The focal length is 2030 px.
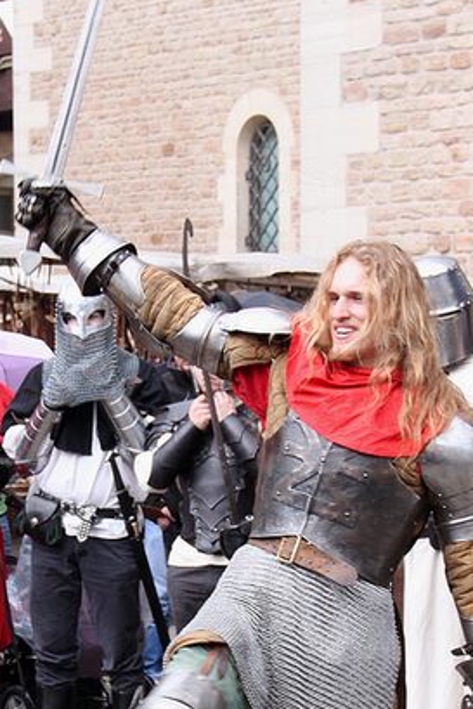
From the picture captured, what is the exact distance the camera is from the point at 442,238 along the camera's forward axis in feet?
40.9

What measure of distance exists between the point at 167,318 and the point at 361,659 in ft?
2.81

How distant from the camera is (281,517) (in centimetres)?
391

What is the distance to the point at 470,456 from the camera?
154 inches

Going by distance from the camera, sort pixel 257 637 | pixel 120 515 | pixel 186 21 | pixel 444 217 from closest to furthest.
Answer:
1. pixel 257 637
2. pixel 120 515
3. pixel 444 217
4. pixel 186 21

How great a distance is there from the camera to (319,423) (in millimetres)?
3916

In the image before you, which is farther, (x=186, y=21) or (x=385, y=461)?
(x=186, y=21)

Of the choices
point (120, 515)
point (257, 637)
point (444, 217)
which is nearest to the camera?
point (257, 637)

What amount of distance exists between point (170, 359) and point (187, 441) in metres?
2.28

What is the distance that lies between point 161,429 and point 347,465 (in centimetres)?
322

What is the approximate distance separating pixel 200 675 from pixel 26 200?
123 centimetres

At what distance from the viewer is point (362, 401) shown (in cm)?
393

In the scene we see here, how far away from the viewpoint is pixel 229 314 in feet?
13.6

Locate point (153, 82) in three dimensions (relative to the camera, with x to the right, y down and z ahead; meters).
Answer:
(-0.70, -2.28, 17.15)

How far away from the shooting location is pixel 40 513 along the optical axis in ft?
23.5

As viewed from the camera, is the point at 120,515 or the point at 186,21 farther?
the point at 186,21

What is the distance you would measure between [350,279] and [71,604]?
352 centimetres

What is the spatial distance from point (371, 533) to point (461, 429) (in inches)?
10.5

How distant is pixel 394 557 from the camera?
3955 millimetres

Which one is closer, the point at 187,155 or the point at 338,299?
the point at 338,299

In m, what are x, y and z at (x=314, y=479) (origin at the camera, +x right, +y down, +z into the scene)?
(0.15, 0.24, 3.89)

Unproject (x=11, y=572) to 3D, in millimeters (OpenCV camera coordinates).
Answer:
(-922, 893, 8268)

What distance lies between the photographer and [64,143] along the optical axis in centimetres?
457
